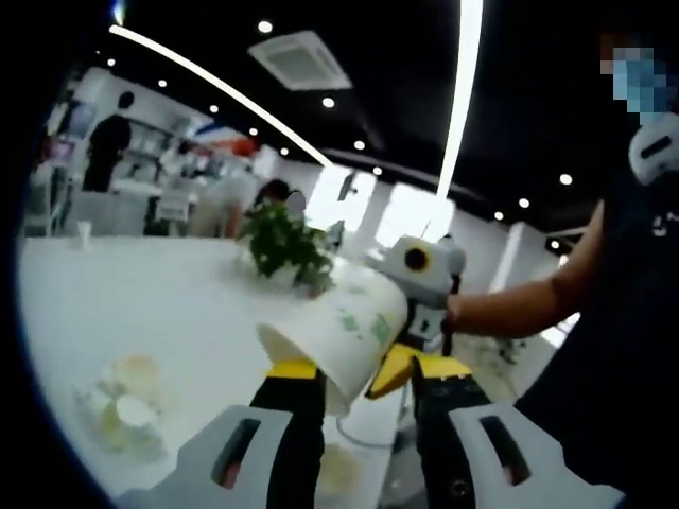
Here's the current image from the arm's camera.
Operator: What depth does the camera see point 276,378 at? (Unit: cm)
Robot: 8.0
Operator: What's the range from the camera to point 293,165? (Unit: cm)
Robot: 581.6
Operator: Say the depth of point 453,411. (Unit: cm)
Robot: 6.1
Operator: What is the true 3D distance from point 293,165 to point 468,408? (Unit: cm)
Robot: 664.0
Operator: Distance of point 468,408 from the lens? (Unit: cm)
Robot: 6.1
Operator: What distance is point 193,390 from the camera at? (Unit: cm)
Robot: 17.9
